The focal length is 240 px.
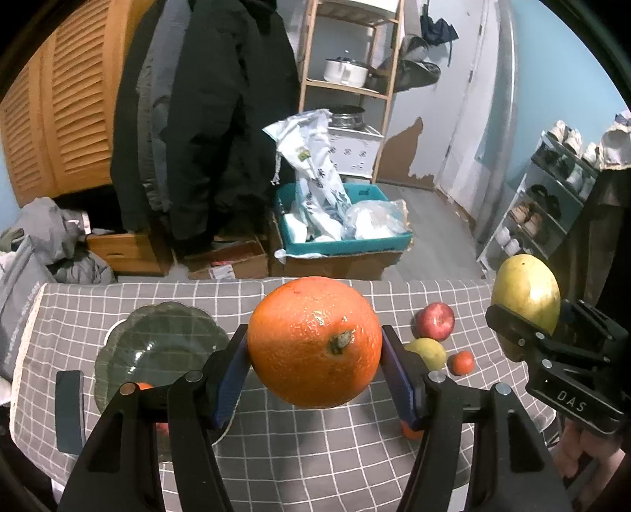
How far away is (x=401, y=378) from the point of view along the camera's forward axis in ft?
0.256

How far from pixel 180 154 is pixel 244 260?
0.404 m

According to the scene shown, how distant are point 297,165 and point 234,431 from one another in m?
0.528

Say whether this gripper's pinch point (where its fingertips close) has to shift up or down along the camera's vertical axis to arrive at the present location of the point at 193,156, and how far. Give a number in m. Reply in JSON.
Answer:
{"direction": "up", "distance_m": 0.274}

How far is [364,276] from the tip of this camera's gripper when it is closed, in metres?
0.609

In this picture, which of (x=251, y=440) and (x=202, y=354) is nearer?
(x=251, y=440)

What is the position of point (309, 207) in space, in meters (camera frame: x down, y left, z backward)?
(-0.152, 0.011, -0.620)

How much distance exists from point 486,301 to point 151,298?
72.1 cm

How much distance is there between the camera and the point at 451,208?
168.7 centimetres

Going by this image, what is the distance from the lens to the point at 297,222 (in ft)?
2.168

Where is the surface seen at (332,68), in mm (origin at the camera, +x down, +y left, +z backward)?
(-659, -61, -609)

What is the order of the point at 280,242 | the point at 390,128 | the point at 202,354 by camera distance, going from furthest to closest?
the point at 390,128 → the point at 280,242 → the point at 202,354

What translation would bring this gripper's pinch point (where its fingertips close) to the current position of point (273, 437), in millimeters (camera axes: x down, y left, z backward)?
(179, 50, -112)

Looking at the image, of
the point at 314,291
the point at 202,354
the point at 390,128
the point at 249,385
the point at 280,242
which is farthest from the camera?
the point at 390,128

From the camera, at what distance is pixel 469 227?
1523 millimetres

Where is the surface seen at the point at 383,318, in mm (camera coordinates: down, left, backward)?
(97, -128, -429)

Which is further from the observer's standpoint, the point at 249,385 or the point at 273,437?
the point at 249,385

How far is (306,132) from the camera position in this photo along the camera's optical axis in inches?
21.45

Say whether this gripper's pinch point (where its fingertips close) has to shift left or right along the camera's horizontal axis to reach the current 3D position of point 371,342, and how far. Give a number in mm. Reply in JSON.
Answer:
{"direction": "right", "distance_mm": 23}

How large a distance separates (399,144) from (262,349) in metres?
1.847

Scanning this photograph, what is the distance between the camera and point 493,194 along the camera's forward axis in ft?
3.967

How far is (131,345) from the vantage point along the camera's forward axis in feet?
0.980

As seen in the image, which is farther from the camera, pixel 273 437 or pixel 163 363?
pixel 163 363

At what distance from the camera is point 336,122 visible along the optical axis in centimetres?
77.0

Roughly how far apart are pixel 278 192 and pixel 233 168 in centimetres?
15.0

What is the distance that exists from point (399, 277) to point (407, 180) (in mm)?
1107

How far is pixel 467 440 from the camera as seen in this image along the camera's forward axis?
25.6 cm
